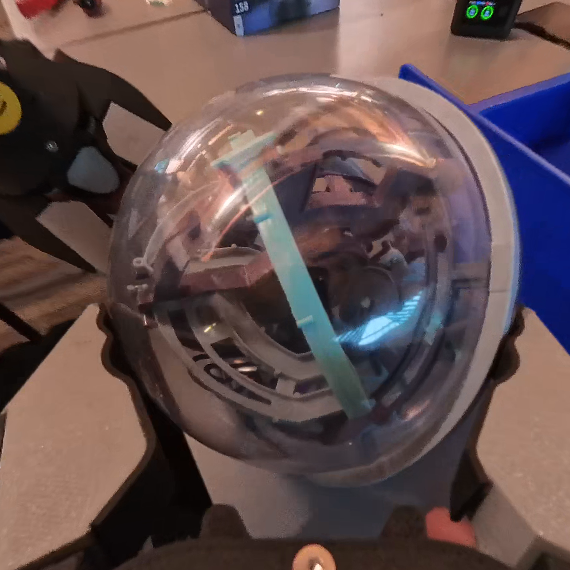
Now find how far the surface at (378, 323) is from the lit screen at (480, 11). Tell me briefly. Straight line: 0.552 meters.
Give me the depth of the lit screen at (480, 11). Tell me briefly. Roughly 0.466 meters from the viewpoint.
How far is the pale table at (371, 43) located from the maze ball at (310, 278)? Tell me briefly. They're about 0.519 meters apart.
I'm trying to figure out if the maze ball at (310, 278) or the pale table at (371, 43) is closer to the camera. Which? Tell me briefly. The maze ball is nearer the lens.
The surface at (454, 508): less than 0.15 meters from camera? yep
